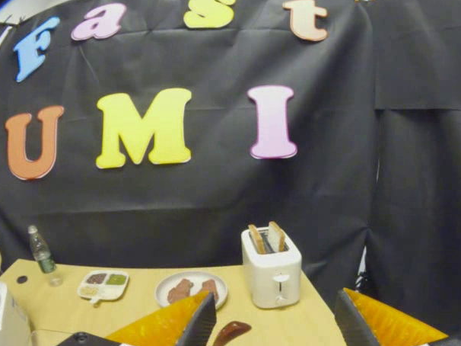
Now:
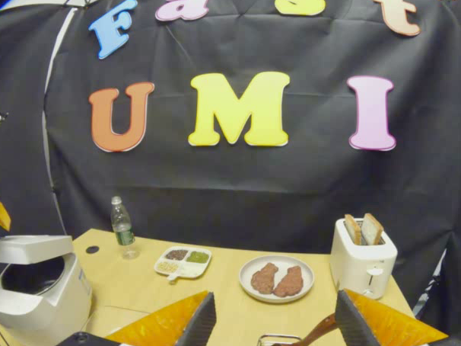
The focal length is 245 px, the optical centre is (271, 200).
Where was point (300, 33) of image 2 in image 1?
[205, 46]
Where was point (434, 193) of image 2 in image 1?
[344, 194]
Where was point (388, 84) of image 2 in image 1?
[288, 92]
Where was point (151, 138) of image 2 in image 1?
[62, 163]
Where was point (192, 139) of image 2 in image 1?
[99, 162]
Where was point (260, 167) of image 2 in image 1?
[168, 184]
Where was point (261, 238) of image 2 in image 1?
[173, 255]
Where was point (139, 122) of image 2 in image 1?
[50, 147]
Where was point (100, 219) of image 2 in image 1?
[23, 248]
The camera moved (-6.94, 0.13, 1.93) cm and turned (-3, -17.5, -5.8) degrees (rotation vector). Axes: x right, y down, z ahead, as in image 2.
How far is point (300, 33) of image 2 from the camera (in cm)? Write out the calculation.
Match in image 1: (205, 46)
Lens distortion: too large to triangulate
Estimated depth ~ 71.4 cm
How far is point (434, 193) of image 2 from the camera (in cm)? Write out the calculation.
Match in image 1: (344, 194)
Lens distortion: too large to triangulate
Estimated depth ~ 84.7 cm
